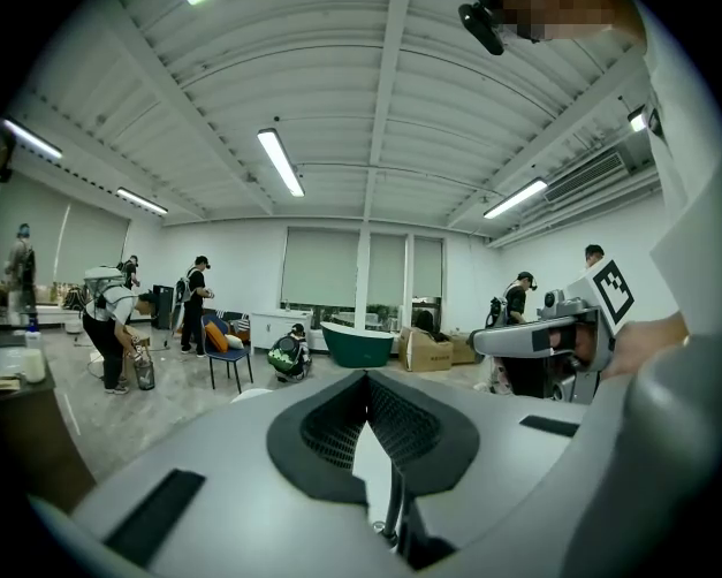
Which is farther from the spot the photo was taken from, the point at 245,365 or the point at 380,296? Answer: point at 380,296
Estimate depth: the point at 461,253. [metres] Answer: 3.40
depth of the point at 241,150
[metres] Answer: 1.55
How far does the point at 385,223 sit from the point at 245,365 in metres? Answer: 3.48
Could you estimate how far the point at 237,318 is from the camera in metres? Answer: 2.98
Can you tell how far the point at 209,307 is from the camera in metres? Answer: 3.04
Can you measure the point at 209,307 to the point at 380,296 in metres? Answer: 3.69
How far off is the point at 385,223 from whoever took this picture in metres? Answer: 3.38
